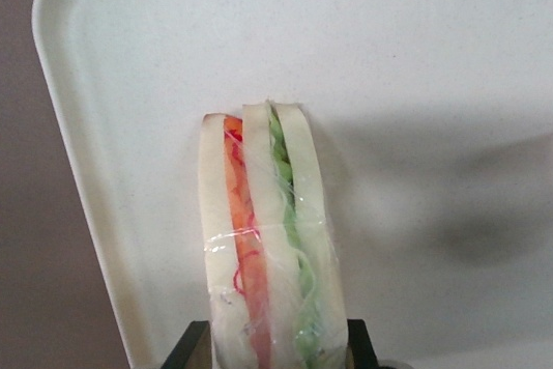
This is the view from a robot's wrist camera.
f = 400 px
In the wrist-mounted camera's picture, how far above or below the tool's aim does the sandwich at 270,279 appear? (Unit: centimetres)
Answer: up 2.9
